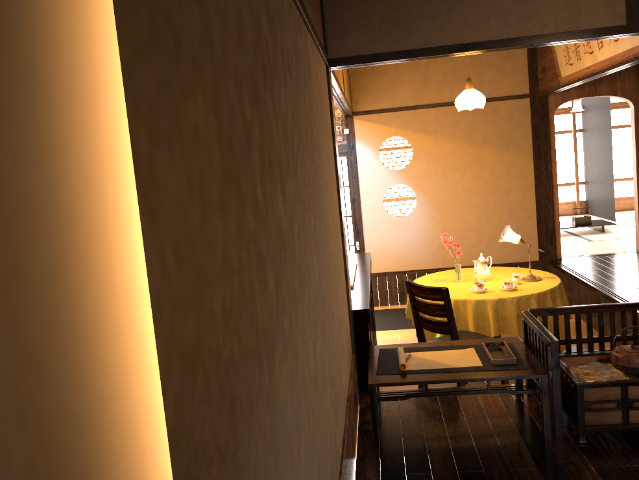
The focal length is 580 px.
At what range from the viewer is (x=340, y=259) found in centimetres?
316

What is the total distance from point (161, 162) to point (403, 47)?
2.91m

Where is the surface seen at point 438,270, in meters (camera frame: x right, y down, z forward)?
(1.51, 0.38, 7.31)

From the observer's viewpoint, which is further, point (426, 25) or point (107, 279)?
point (426, 25)

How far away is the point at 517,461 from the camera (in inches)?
107

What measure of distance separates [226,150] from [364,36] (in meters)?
2.63

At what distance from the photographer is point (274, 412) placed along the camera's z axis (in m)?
1.08

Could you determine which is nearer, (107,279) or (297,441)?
(107,279)

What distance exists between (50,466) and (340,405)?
2.06m

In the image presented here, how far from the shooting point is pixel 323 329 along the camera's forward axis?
2.02 m

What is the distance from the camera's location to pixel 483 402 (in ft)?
11.0

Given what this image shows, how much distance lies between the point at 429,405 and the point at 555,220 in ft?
14.8

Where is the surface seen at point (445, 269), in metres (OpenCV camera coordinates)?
(1.59, 0.38, 7.30)

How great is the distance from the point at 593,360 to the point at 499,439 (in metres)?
0.70

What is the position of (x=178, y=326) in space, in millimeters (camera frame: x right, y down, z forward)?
(-152, 93, 622)

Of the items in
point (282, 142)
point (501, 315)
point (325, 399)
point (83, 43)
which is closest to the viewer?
point (83, 43)

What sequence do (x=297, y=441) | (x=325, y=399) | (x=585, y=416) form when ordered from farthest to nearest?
(x=585, y=416) → (x=325, y=399) → (x=297, y=441)

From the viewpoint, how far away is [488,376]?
2.87 metres

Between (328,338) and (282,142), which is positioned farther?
(328,338)

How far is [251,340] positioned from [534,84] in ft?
22.4

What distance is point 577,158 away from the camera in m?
10.9

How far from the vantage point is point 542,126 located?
694 cm

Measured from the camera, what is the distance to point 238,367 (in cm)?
85
